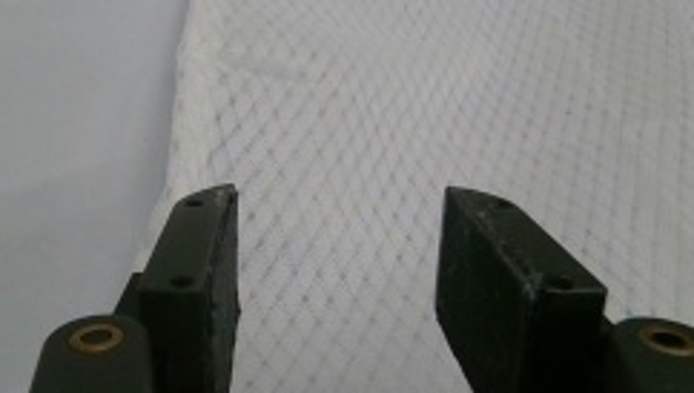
how far past point (x=184, y=291) is point (x=543, y=73), depth-wise
Reply in plain English. Answer: From the camera, point (x=543, y=73) is more distant than point (x=184, y=291) by 19.2 centimetres.
how far past point (x=55, y=385) is point (x=345, y=141), depth-wise
Reply in plain English. Answer: From the camera, point (x=345, y=141) is more distant than point (x=55, y=385) by 14.2 centimetres.
how far past point (x=64, y=113) is point (x=643, y=24), depth-wise
Reply in plain English. Answer: From the camera, point (x=643, y=24) is more distant than point (x=64, y=113) by 15.8 centimetres.
